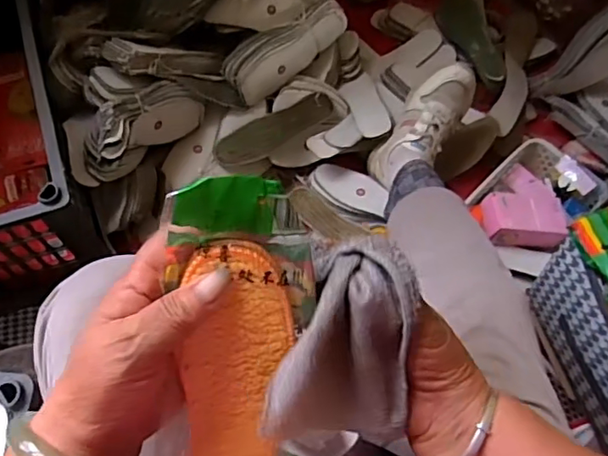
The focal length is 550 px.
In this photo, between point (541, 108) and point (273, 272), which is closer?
point (273, 272)

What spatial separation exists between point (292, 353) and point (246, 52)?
0.75 m

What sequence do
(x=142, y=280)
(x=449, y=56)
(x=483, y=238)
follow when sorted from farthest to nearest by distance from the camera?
(x=449, y=56)
(x=483, y=238)
(x=142, y=280)

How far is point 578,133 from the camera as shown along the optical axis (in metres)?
1.03

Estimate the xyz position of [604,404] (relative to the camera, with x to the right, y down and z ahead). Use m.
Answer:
(0.339, 0.200, 0.635)

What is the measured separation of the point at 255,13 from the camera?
996mm

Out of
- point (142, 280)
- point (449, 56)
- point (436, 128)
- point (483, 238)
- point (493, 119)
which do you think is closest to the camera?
point (142, 280)

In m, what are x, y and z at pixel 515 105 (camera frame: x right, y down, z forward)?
(0.385, -0.224, 1.019)

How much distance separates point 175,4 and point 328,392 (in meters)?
0.90

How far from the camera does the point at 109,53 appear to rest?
821mm

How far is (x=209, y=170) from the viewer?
910 millimetres

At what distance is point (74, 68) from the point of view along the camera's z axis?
0.84 m

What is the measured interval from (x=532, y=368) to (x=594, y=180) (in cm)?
50.7

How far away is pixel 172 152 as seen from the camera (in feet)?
3.05

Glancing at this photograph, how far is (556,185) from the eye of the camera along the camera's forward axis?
0.93 metres

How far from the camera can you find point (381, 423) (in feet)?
1.05

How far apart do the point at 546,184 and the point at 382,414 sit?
0.74 meters

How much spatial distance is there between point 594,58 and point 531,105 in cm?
13.3

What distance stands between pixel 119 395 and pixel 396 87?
892mm

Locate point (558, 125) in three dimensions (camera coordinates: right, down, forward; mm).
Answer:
(480, -195, 1056)

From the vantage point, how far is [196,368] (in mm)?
296

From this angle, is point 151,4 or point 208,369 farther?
point 151,4

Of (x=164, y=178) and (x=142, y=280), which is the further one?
(x=164, y=178)
